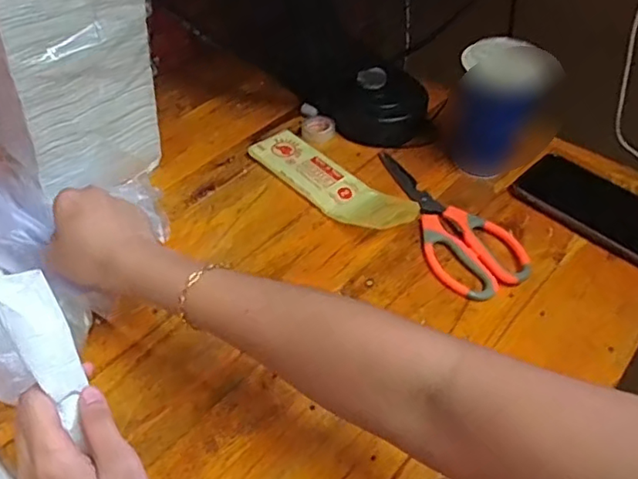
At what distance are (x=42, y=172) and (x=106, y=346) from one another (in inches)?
6.68

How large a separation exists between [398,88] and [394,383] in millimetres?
436

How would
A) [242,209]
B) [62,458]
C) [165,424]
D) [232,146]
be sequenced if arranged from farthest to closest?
[232,146] → [242,209] → [165,424] → [62,458]

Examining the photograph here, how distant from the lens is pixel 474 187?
22.85 inches

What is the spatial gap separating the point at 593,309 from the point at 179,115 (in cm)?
47.4

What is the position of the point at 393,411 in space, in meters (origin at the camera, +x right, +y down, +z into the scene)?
(0.037, 0.084, 0.284)

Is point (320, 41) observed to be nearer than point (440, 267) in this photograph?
No

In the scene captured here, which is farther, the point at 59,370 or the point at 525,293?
the point at 525,293

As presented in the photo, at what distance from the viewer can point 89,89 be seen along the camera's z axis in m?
0.50

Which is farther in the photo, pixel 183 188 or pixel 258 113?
pixel 258 113

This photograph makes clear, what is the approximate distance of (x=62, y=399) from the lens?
1.090ft

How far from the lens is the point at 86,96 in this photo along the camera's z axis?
50.2 centimetres

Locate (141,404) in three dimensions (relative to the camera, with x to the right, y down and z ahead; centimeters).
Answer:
(-12.9, 12.0, 41.9)

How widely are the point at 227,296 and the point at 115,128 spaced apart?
278mm

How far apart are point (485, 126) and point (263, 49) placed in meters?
0.28

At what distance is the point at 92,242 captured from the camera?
0.40m

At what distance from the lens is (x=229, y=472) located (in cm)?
38.7

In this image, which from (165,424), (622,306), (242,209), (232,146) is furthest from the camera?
(232,146)

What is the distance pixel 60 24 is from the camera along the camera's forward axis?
451 millimetres

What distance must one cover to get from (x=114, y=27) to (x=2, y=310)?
0.28 metres

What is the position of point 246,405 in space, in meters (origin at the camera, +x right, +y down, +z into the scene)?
(-0.053, 0.120, 0.420)

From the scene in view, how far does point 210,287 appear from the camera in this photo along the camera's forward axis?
351mm

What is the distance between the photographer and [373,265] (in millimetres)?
512
